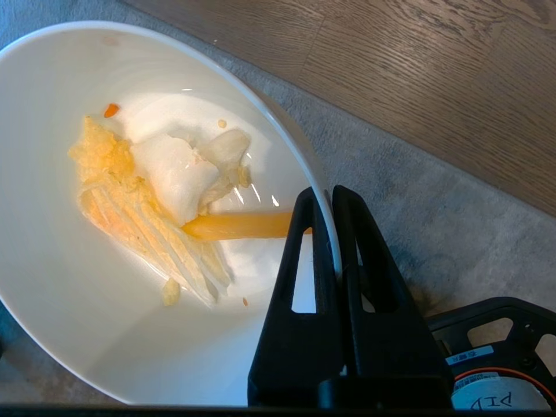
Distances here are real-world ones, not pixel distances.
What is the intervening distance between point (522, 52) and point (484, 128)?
0.143 metres

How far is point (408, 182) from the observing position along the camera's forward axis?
2.450 feet

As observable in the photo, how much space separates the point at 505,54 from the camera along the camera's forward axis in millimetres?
648

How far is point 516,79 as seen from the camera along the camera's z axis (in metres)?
0.654

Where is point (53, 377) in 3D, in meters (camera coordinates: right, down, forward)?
(-0.652, 0.493, 1.115)

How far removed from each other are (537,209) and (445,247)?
7.36 inches

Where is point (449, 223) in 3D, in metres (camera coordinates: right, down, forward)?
(0.354, 0.032, 0.748)

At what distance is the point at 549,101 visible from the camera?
650 millimetres

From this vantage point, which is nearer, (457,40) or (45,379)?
(457,40)

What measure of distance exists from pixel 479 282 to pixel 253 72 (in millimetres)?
643

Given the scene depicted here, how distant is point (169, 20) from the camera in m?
0.772

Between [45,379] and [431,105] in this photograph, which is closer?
[431,105]

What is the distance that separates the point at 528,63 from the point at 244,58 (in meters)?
0.533

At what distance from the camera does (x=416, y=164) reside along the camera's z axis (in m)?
0.734

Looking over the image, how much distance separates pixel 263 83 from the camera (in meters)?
0.752

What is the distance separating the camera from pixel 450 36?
0.662 metres

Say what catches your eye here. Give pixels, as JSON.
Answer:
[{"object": "round white bowl", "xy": [59, 255]}, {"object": "scraps", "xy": [158, 191]}]
